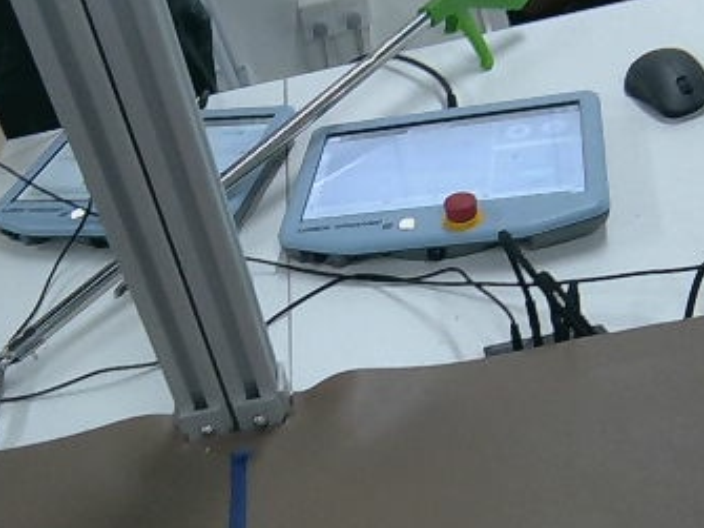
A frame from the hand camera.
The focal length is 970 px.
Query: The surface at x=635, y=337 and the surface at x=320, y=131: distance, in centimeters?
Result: about 53 centimeters
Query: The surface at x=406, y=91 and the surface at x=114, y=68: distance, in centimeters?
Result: about 71 centimeters
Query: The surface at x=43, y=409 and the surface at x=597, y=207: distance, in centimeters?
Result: about 50 centimeters
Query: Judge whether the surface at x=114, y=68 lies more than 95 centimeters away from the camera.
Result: no
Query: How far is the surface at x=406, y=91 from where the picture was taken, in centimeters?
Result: about 114 centimeters
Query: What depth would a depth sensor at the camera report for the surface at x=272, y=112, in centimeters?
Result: about 109 centimeters
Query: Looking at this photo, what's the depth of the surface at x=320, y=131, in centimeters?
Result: about 105 centimeters
